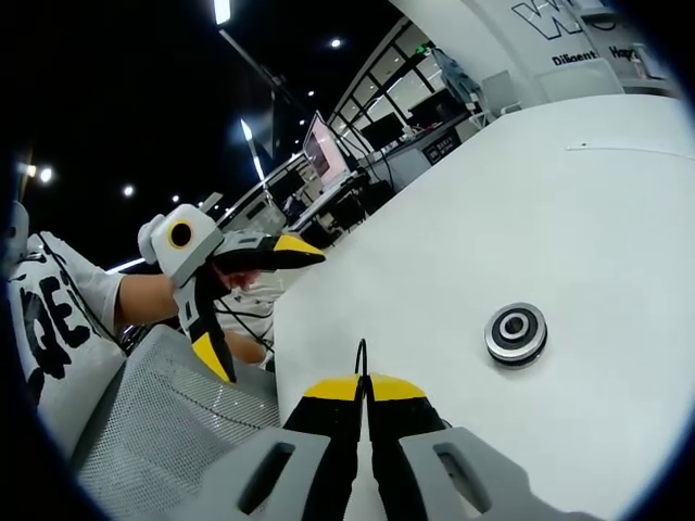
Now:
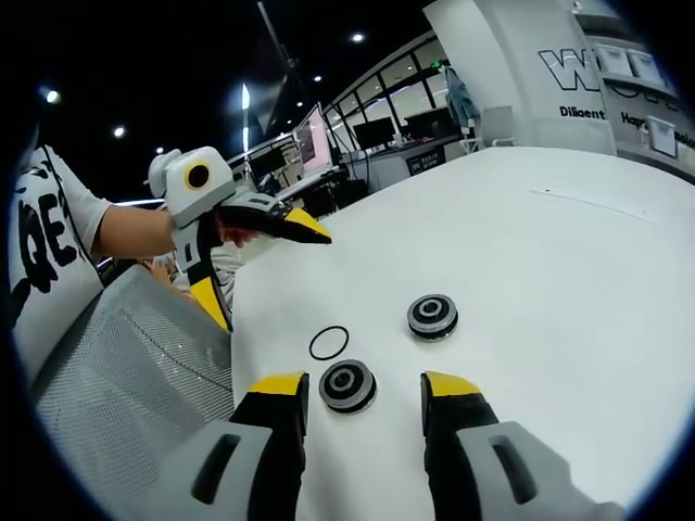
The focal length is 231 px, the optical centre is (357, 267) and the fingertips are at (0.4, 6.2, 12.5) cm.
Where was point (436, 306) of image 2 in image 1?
[520, 323]
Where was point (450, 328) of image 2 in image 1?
[541, 347]
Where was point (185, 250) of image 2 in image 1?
[185, 308]
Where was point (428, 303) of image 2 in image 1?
[509, 319]
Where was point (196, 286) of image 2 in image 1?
[197, 343]
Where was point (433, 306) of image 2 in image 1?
[517, 323]
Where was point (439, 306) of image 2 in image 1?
[525, 322]
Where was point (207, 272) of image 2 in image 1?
[207, 327]
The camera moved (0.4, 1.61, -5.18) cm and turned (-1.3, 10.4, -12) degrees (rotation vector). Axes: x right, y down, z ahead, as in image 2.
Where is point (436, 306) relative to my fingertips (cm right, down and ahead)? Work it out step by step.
Match in image 1: (520, 323)
Lens distortion: too large to triangulate
Depth by eye ≈ 18.3 cm
Right of the camera ≈ 6.5 cm
Down from the camera ≈ 3.3 cm
Offset = (right, down, depth) - fingertips = (6.5, 3.3, 18.3) - (0.4, 6.2, 12.5) = (6.1, -2.9, 5.8) cm
Between the fingers? no
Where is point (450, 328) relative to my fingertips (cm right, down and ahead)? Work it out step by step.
Match in image 1: (541, 347)
Lens distortion: too large to triangulate
Depth by eye ≈ 16.9 cm
Right of the camera ≈ 7.4 cm
Down from the camera ≈ 4.9 cm
Offset = (right, down, depth) - fingertips = (7.4, 4.9, 16.9) - (0.4, 6.2, 12.5) = (7.0, -1.3, 4.4) cm
Between the fingers? no
